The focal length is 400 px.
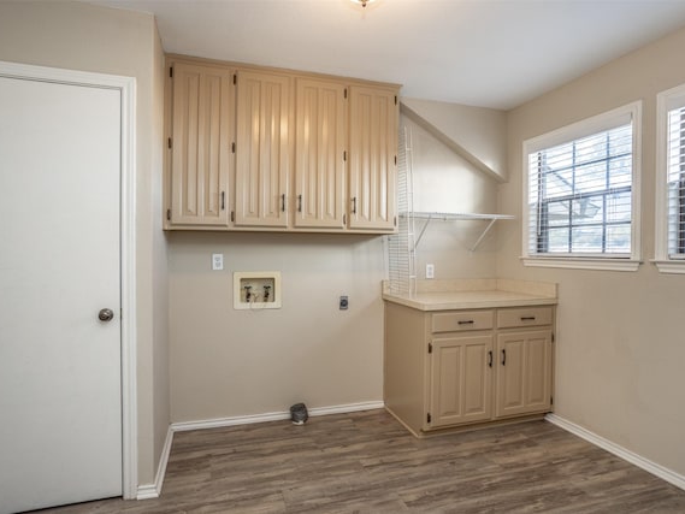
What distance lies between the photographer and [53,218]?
195cm

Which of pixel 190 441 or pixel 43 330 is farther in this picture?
pixel 190 441

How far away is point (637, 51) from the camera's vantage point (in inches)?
93.5

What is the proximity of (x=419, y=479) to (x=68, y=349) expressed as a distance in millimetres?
1942

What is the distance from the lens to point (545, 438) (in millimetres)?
2709

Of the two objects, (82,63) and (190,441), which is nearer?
(82,63)

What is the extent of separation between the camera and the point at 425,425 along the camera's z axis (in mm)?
2671

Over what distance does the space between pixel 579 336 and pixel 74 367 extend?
3066mm

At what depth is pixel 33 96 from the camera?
6.32ft

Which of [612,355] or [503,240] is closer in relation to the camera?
[612,355]

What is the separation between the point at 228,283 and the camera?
2923 mm

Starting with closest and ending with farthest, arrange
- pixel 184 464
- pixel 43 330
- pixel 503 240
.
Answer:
pixel 43 330, pixel 184 464, pixel 503 240

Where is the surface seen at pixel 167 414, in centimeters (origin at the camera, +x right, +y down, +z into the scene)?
(-117, 106, 273)

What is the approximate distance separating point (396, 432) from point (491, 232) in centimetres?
189

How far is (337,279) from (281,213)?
0.74m

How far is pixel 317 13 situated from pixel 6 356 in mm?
2246

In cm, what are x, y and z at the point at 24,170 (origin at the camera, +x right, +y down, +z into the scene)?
(-149, -41, 192)

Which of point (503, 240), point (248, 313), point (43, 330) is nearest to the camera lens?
point (43, 330)

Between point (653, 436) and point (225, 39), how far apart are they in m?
3.37

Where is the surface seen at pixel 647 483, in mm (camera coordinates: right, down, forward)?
(1669, 1240, 2178)

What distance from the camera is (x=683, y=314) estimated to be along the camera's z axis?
84.6 inches

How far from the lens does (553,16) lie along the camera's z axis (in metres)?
2.06

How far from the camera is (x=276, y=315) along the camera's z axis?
9.91 feet
